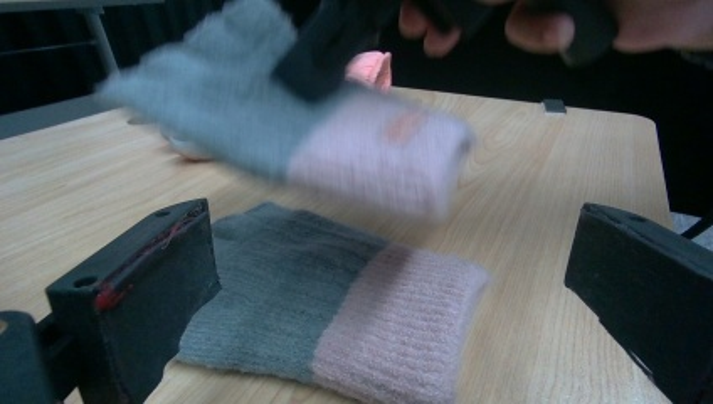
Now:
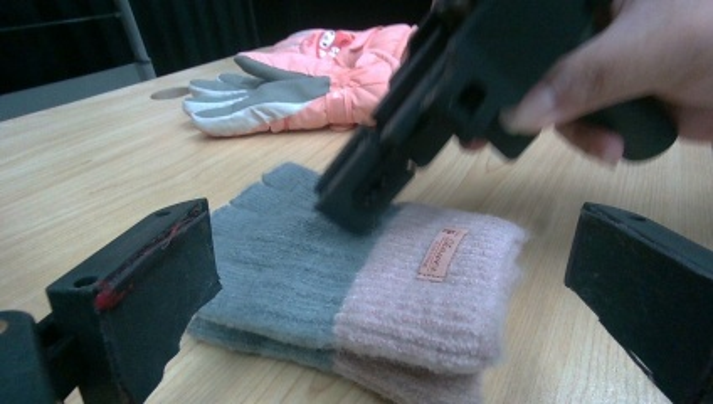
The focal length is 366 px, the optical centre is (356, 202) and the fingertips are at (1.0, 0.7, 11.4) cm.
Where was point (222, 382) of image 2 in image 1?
[202, 399]
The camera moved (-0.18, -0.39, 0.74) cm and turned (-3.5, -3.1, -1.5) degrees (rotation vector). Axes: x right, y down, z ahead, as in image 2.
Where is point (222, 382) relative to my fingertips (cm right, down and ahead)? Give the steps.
In image 1: (202, 399)
Lens distortion: small
Corrected for the turn = (202, 399) rotated by (3.5, 3.1, 1.5) degrees = (224, 364)
Parallax in y = 364 - 382 = -18 px
Pixels from centre = 364 - 202 = 162 px
Depth = (focal length * move down - pixels from centre * move ahead) / parallax = (366 * (-0.39) - 162 * 0.74) / (-18) = (-142.74 - 119.88) / (-18) = -262.62 / (-18) = 14.6 cm
Right of the camera = (x - centre x) * depth / focal length = (222 - 356) * 14.6 / 366 = -5.3 cm
Down from the camera = (y - centre y) * depth / focal length = (382 - 202) * 14.6 / 366 = 7.2 cm
From the fingertips = (right, down, depth) - fingertips = (-5.3, 7.2, 14.6) - (1.0, 0.7, 11.4) = (-6.3, 6.5, 3.2) cm
Between the fingers? no
